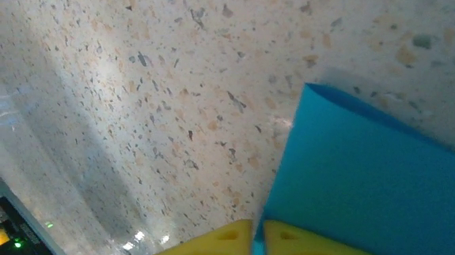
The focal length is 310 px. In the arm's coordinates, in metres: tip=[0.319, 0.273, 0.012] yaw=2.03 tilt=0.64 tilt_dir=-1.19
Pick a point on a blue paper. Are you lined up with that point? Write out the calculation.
Blue paper: pixel (362, 181)
Going straight down, the gripper lands at: (263, 229)
Offset right in the picture ≈ 0.028 m
Offset up in the picture ≈ 0.032 m
Picture right, in the arm's axes = (cos(yaw), sin(yaw)) = (cos(2.03), sin(2.03)) = (-0.443, 0.896)
Picture up, in the arm's axes = (-sin(yaw), cos(yaw)) = (-0.896, -0.443)
Move = offset right × picture right + offset up × picture up = 0.028 × (-0.443, 0.896) + 0.032 × (-0.896, -0.443) = (-0.041, 0.011) m
New position = tip + move = (0.319, 0.273) + (-0.041, 0.011) = (0.278, 0.284) m
Distance to move = √((-0.041)² + 0.011²) = 0.042 m
Lined up (within 0.02 m)? 0.042 ≥ 0.02, so no
